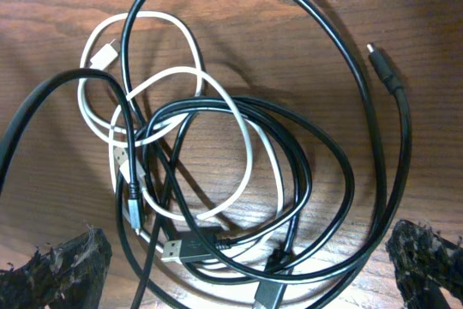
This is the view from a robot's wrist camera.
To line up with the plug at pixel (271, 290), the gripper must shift right.
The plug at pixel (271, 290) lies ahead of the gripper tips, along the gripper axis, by 3.8cm.
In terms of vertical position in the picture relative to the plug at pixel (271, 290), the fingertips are further up.
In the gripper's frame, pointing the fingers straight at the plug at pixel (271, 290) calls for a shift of 1.6cm to the right and 6.3cm down.
